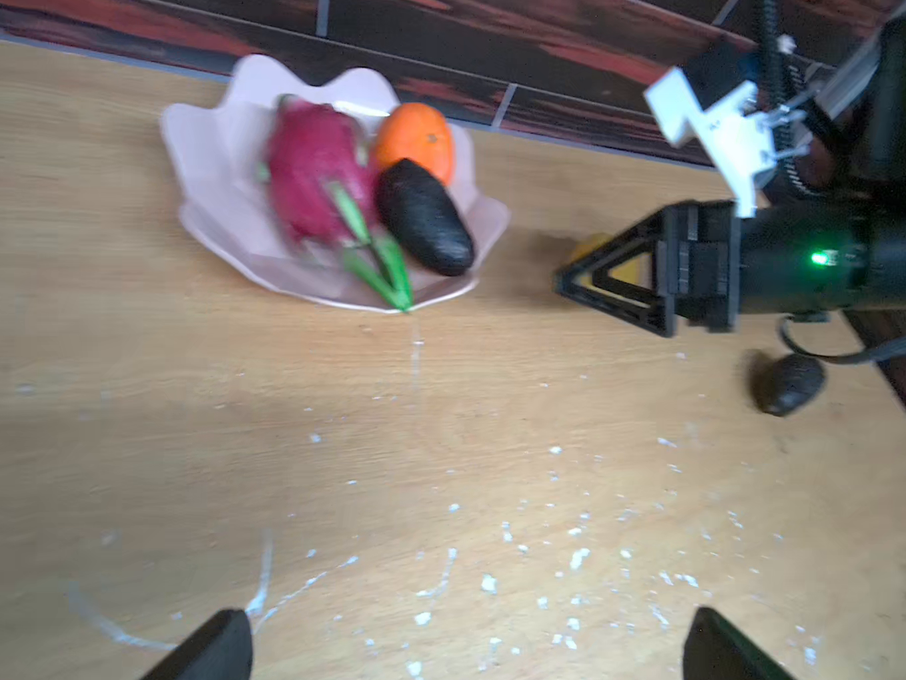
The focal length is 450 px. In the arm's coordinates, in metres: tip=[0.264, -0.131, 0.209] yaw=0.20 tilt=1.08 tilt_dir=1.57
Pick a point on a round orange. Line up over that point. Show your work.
Round orange: at (413, 135)
Where the gripper would land: (327, 663)
Gap right in the image ~ 0.002 m
Gap up in the image ~ 0.313 m
Image right, in the arm's axes = (cos(yaw), sin(yaw)) = (cos(0.20), sin(0.20)) = (0.980, 0.199)
Image up, in the arm's axes = (-sin(yaw), cos(yaw)) = (-0.199, 0.980)
Move = gap right * image right + gap up * image up = 0.002 * (0.980, 0.199) + 0.313 * (-0.199, 0.980) = (-0.060, 0.307) m
New position = tip + move = (0.264, -0.131) + (-0.060, 0.307) = (0.204, 0.176) m
Length of the move = sqrt((-0.060)**2 + 0.307**2) = 0.313 m
Lined up to begin with (within 0.02 m)? 0.313 >= 0.02, so no
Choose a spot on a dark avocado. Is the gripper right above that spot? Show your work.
Dark avocado: at (422, 221)
Where the gripper would land: (327, 663)
Gap right in the image ~ 0.015 m
Gap up in the image ~ 0.239 m
Image right, in the arm's axes = (cos(yaw), sin(yaw)) = (cos(0.20), sin(0.20)) = (0.980, 0.199)
Image up, in the arm's axes = (-sin(yaw), cos(yaw)) = (-0.199, 0.980)
Move = gap right * image right + gap up * image up = 0.015 * (0.980, 0.199) + 0.239 * (-0.199, 0.980) = (-0.033, 0.237) m
New position = tip + move = (0.264, -0.131) + (-0.033, 0.237) = (0.231, 0.106) m
Length of the move = sqrt((-0.033)**2 + 0.237**2) = 0.239 m
Lined up (within 0.02 m)? 0.239 >= 0.02, so no
